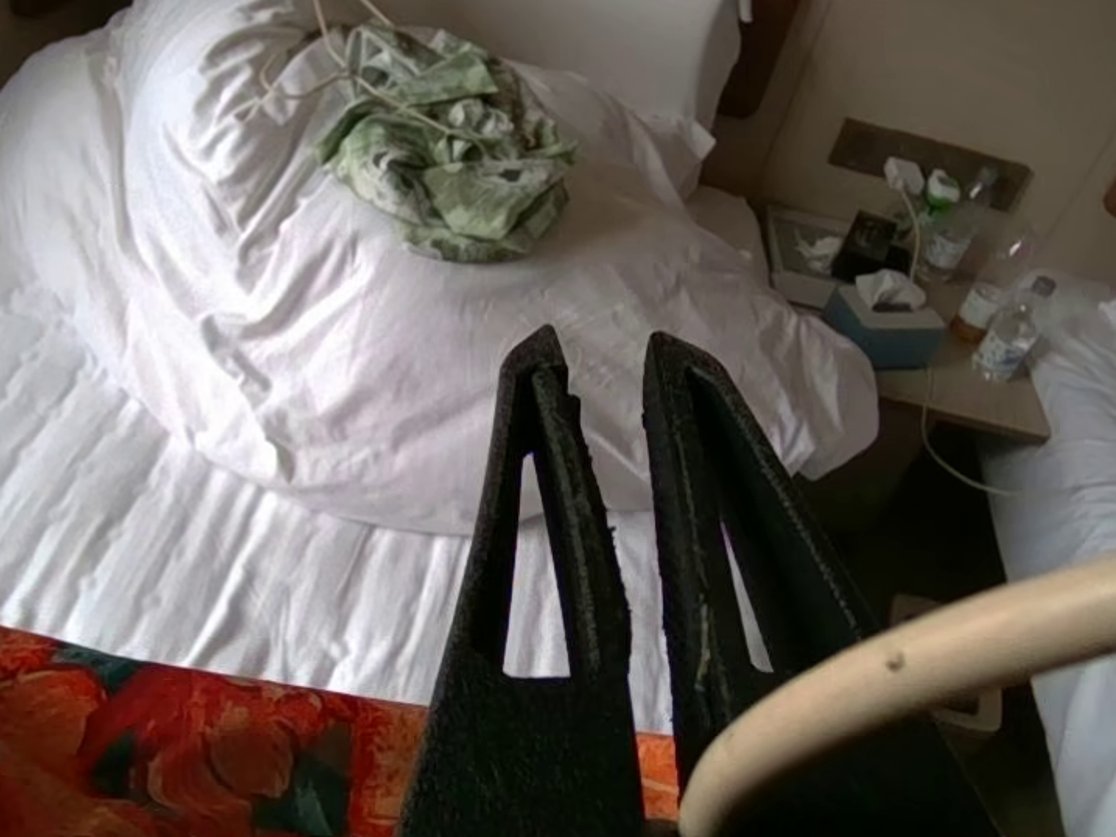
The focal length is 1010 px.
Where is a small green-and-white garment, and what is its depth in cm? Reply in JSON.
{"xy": [470, 195], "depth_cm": 100.0}
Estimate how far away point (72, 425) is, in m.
1.10
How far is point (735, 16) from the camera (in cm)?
146.0
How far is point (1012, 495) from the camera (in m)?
1.63
